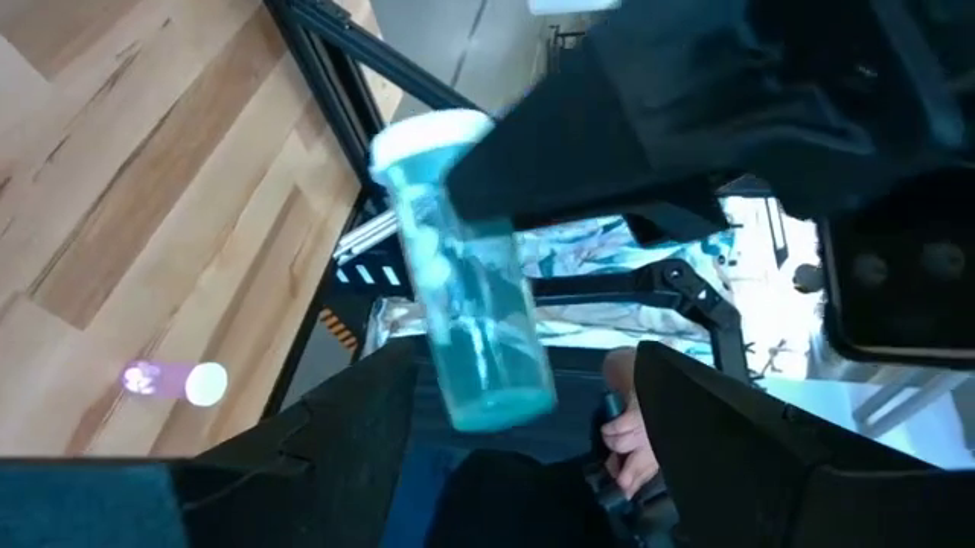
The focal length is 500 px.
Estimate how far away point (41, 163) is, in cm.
26.7
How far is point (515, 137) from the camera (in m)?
0.114
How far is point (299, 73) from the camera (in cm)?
47.9
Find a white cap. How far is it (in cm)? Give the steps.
Location: (207, 375)
Edge pixels: (206, 363), (206, 405)
Size in pixels = 405 - 363 = 42 px
Physical size: about 2.7 cm
Distance = focal length * physical size / size in pixels = 500 * 2.7 / 42 = 32.1 cm
